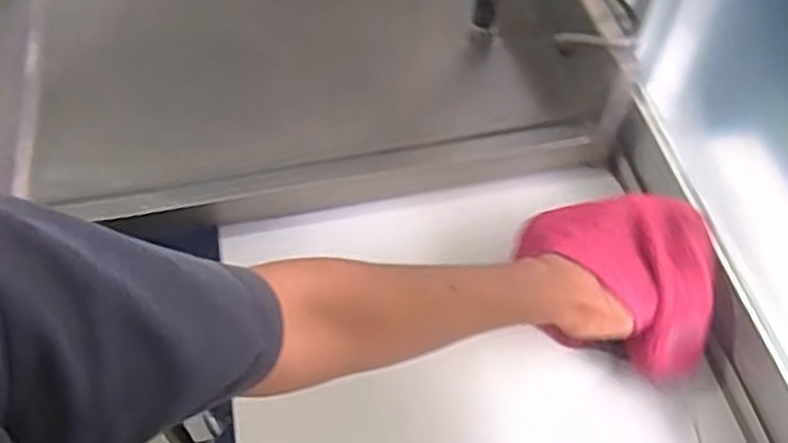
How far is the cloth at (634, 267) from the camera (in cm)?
63.7
